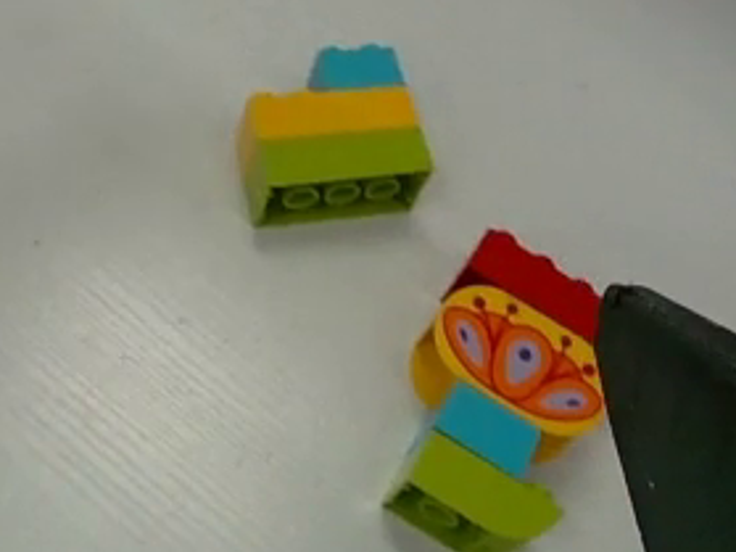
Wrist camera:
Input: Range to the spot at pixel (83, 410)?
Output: 34 centimeters
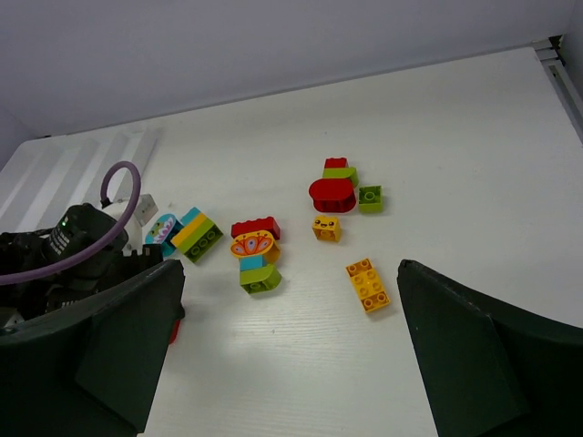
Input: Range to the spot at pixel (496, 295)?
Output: 39 centimeters
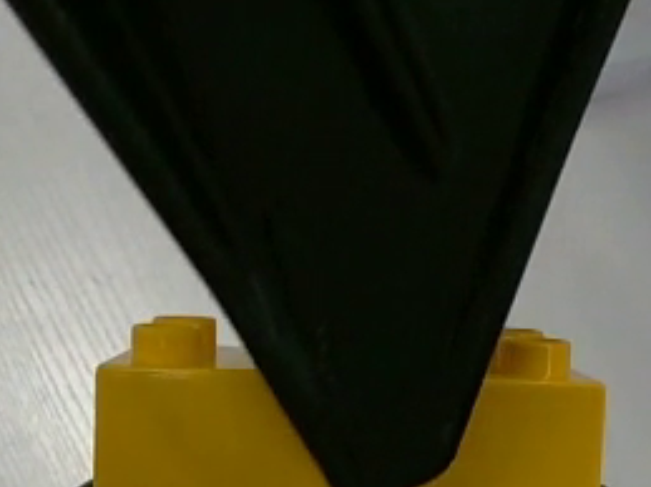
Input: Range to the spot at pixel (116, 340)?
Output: 38 centimeters
